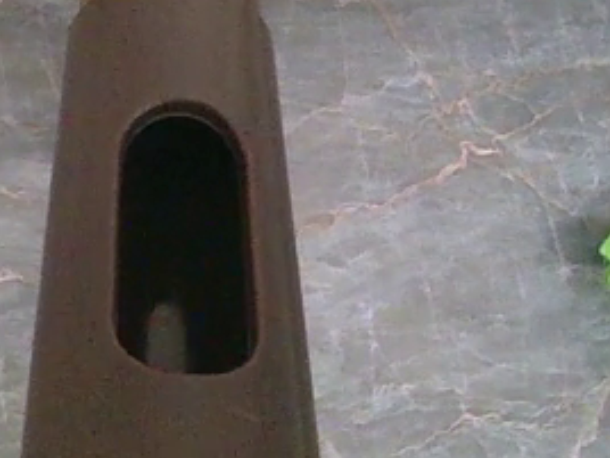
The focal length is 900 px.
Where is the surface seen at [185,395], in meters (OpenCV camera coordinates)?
(-0.009, 0.013, 0.070)

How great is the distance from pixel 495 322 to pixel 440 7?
0.111 metres

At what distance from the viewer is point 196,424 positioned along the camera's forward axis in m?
0.069

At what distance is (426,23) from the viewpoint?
0.323m

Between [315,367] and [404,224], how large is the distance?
0.057 m

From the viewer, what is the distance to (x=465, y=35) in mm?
327

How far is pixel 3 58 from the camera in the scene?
27.9cm

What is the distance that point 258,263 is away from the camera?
0.078 meters

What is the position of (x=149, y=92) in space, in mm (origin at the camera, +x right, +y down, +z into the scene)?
(-15, -13, 82)

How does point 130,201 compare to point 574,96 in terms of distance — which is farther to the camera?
point 574,96

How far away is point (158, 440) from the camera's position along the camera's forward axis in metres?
0.068

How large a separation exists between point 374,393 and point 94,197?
23.7cm

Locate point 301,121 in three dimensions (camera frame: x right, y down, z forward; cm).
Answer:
(-0.2, -3.6, 30.6)

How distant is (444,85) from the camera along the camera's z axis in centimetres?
32.3

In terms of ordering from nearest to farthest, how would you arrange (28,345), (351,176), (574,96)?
(28,345), (351,176), (574,96)

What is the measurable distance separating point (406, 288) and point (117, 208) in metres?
0.240

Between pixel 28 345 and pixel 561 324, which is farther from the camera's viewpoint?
pixel 561 324

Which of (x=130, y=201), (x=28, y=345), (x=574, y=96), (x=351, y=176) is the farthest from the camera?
(x=574, y=96)

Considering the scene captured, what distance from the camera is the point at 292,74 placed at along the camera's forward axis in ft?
1.008

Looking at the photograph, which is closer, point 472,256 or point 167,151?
point 167,151

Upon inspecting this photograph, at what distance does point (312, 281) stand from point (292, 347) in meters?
0.225

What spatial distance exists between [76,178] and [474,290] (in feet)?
0.828

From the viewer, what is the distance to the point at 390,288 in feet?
1.014
